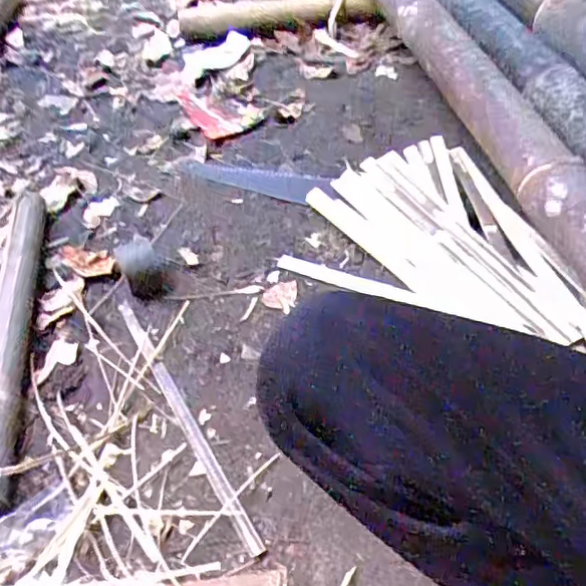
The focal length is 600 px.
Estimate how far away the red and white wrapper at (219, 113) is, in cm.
119.3
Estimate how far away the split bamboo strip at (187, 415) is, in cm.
70.4
